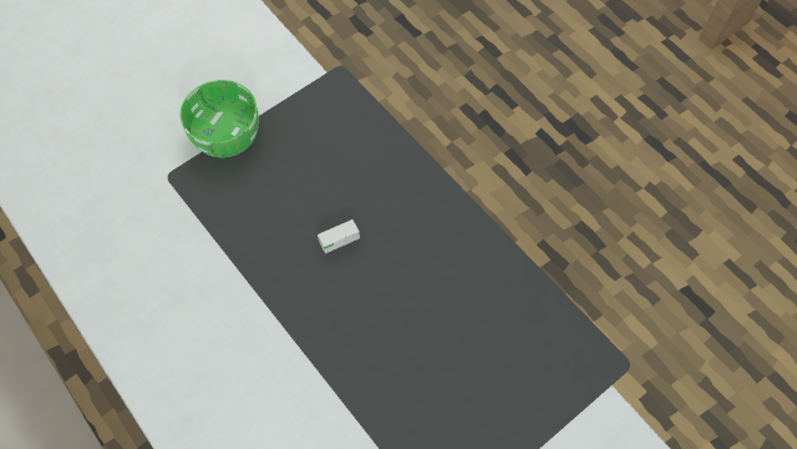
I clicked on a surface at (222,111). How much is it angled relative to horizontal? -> 0°
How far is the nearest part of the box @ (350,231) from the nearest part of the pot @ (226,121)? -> 0.182 m
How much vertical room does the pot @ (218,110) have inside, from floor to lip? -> 0.041 m
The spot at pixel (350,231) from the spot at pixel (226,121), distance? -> 0.269 m
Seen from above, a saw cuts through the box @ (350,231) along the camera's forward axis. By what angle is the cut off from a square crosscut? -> 27°
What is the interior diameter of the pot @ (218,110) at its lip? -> 0.106 m
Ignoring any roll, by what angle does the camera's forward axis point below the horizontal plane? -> 63°
